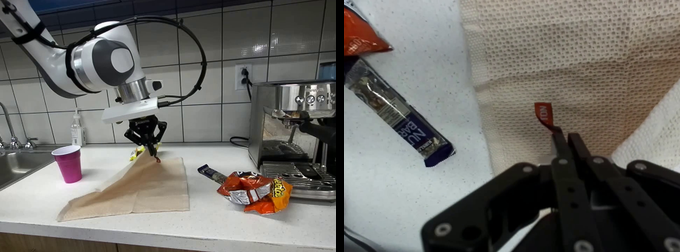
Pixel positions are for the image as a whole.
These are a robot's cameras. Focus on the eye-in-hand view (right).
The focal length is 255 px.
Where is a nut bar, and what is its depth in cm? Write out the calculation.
Position in the image: (399, 111)
Edge pixels: (384, 120), (404, 99)
Span in pixels = √((404 - 384)² + (120 - 99)²) = 29 px
Real span ≈ 3.5 cm
Distance = focal length × real span / span in pixels = 255 × 3.5 / 29 = 30.8 cm
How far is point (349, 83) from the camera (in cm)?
29.0
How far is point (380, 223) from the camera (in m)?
0.449
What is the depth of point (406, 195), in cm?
40.1
